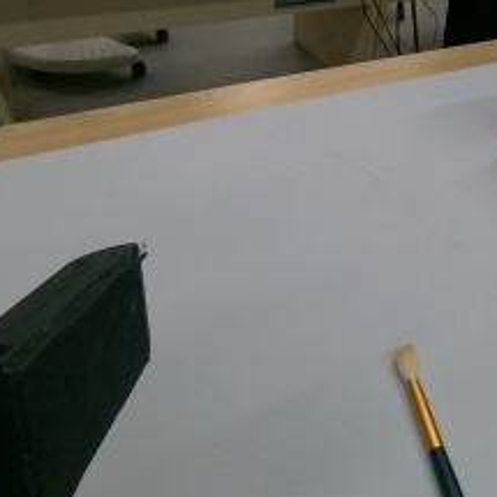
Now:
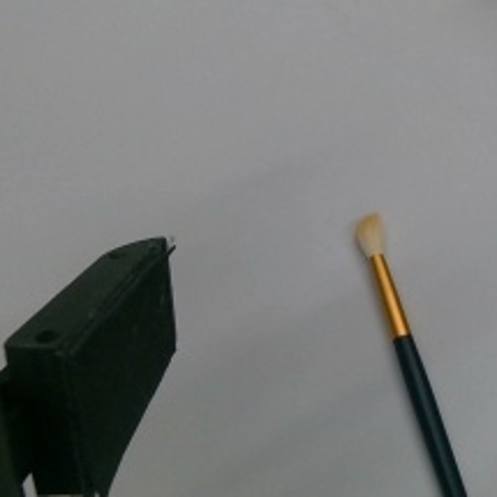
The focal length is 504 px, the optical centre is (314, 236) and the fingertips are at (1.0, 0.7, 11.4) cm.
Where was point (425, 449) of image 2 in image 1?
out of view
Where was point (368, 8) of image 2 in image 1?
[397, 175]
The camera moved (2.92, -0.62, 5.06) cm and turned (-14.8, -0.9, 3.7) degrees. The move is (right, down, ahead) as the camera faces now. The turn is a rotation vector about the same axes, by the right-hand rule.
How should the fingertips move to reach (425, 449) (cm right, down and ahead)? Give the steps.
In image 1: out of view, so can't triangulate
Estimated depth ≈ 16.6 cm
Right of the camera = (x − centre x) × depth / focal length = (425 − 314) × 16.6 / 504 = 3.7 cm
Down from the camera = (y − centre y) × depth / focal length = (449 − 236) × 16.6 / 504 = 7.0 cm
Offset = (right, down, depth) − fingertips = (3.7, 7.0, 16.6) − (1.0, 0.7, 11.4) = (2.7, 6.3, 5.2) cm
Is that point where the fingertips would close? no
